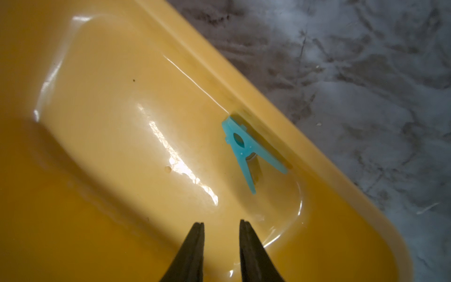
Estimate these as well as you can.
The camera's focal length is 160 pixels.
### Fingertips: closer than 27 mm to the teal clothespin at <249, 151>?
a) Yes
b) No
b) No

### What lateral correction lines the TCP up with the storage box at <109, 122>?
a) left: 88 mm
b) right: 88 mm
a) left: 88 mm

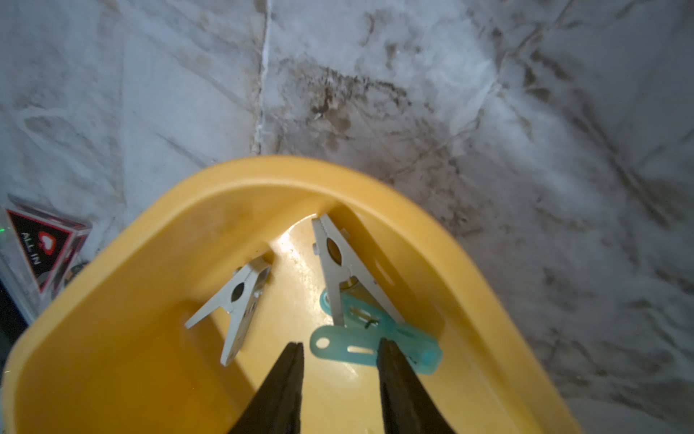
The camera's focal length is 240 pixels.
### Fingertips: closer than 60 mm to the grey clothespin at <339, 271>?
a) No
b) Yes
b) Yes

